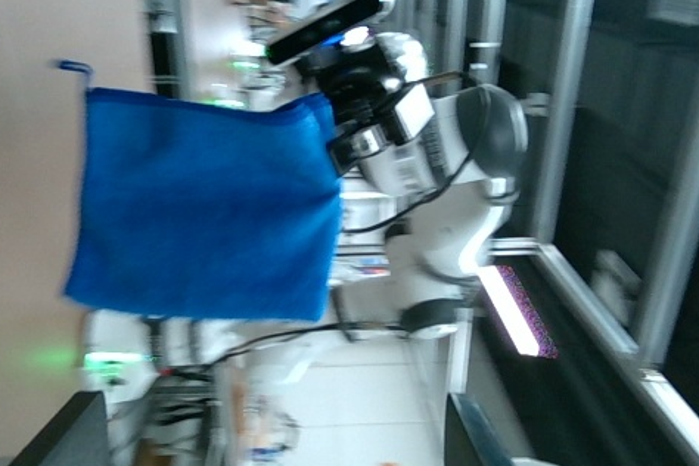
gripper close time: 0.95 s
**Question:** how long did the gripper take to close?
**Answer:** The gripper took 0.95 s to close.

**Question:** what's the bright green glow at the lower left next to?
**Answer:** the beige surface

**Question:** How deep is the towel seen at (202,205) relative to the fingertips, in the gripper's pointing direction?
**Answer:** 210 millimeters

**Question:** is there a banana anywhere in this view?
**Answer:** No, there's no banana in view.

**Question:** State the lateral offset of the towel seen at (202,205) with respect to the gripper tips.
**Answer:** 61 millimeters to the left

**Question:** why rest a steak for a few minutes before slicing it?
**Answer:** Resting helps the meat hold on to its juices when you cut it.

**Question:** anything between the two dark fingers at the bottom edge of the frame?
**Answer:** No, the fingers at the bottom edge are open and not holding anything.

